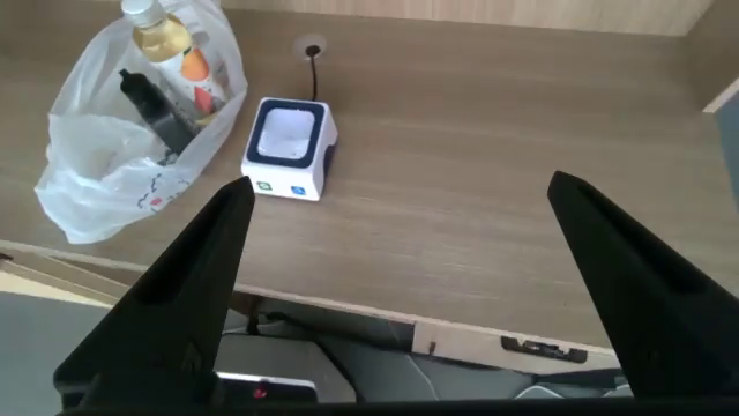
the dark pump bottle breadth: 1.4 inches
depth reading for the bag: 16.4 inches
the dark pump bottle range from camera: 17.8 inches
